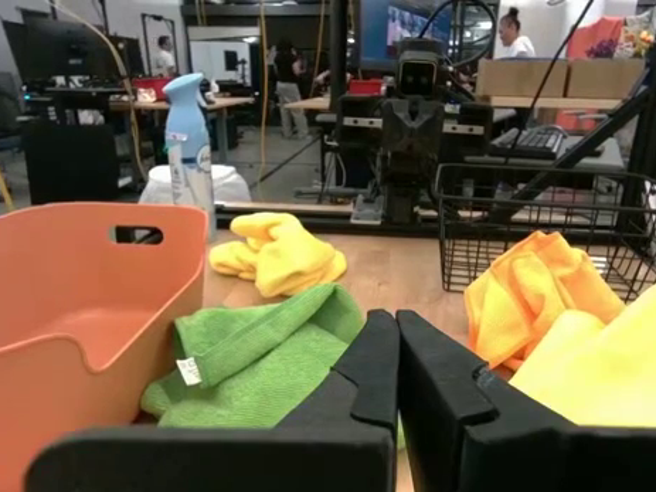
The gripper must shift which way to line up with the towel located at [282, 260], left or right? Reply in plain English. In this image, the towel located at [282, 260] sits on the gripper's left.
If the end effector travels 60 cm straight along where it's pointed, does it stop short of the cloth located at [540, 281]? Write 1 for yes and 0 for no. 0
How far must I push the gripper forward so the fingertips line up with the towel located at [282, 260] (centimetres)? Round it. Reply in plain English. The forward offset of the towel located at [282, 260] from the gripper's fingertips along the gripper's axis is 39 cm.
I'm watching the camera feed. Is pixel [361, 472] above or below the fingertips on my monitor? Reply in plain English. Pixel [361, 472] appears below the fingertips in the camera image.
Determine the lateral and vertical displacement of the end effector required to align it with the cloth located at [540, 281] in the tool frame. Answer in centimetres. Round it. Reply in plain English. Aligning the claw with the cloth located at [540, 281] in the gripper frame takes 15 cm right and 10 cm down.
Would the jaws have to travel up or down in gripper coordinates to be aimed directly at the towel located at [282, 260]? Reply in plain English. In the gripper frame, pointing straight at the towel located at [282, 260] requires the gripper to move down.
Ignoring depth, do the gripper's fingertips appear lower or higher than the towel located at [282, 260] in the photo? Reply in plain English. The gripper's fingertips are lower in the photo.
